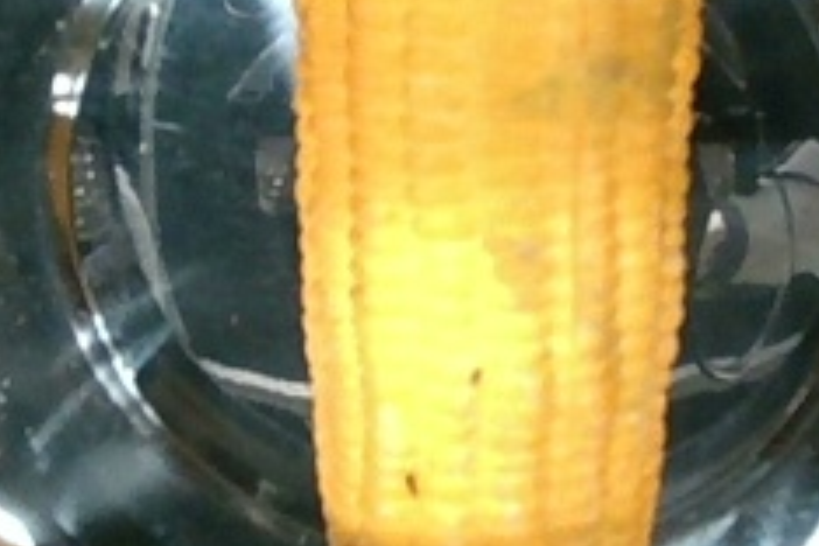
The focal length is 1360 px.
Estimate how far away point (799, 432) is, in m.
0.223
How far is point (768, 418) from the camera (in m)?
0.225
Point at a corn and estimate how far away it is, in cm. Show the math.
Pixel: (491, 449)
Edges: (302, 330), (680, 330)
Span in pixels = 680 - 302 = 378 px
Actual span ~ 4.8 cm
Distance = focal length * actual span / span in pixels = 1360 * 4.8 / 378 = 17.3 cm
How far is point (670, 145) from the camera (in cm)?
16.4
